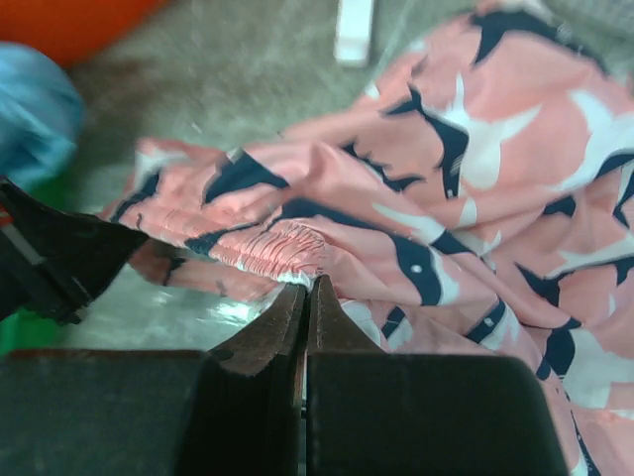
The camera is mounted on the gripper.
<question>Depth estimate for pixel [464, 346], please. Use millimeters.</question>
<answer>216 mm</answer>
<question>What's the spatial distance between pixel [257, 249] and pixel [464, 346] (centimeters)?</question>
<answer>12.8 cm</answer>
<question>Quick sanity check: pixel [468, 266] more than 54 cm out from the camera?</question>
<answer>No</answer>
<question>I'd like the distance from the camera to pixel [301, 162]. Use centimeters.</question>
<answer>23.5 cm</answer>
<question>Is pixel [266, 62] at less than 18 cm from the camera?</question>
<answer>No</answer>
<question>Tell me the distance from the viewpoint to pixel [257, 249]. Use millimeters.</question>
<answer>176 mm</answer>
